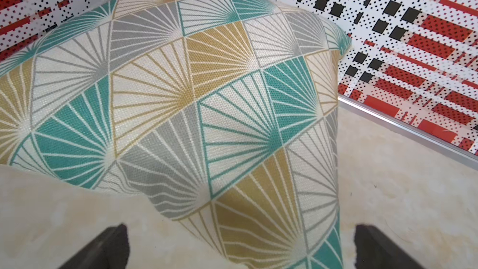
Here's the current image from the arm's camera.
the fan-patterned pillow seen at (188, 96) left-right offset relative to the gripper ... 1.7 inches to the left
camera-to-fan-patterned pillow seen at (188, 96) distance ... 8.2 inches
